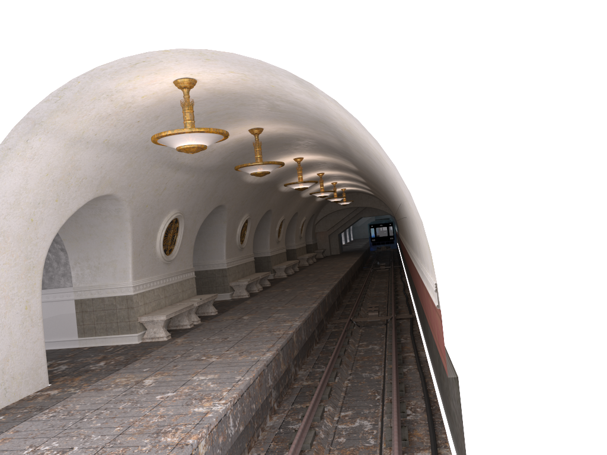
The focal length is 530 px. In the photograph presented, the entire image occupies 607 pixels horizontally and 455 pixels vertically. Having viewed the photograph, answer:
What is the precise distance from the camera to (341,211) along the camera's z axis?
35268mm

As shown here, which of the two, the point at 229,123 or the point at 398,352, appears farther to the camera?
the point at 398,352

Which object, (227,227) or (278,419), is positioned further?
(227,227)

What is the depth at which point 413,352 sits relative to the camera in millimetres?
11565

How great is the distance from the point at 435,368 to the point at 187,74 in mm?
6365

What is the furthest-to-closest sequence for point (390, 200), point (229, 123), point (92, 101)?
point (390, 200) → point (229, 123) → point (92, 101)

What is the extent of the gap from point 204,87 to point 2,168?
274cm

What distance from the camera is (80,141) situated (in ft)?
23.8

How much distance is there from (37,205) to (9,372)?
227 cm

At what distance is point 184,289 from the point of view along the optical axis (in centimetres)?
1299

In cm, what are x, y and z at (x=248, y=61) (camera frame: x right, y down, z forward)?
(-60, -182, 576)

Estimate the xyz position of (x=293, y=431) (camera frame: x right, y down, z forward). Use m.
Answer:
(-0.14, 3.00, 7.72)

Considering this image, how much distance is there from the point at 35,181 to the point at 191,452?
428cm

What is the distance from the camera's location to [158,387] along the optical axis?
704 centimetres

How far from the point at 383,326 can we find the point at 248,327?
581 cm

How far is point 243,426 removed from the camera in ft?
21.3

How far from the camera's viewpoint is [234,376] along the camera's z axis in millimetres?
7221

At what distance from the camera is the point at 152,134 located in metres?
8.57

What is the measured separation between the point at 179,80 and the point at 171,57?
825mm

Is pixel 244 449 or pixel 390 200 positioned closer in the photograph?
pixel 244 449

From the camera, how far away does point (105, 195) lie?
890cm

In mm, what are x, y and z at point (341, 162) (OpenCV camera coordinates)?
(1118, -1897, 15366)

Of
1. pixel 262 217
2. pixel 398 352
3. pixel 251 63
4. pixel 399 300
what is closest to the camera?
pixel 251 63
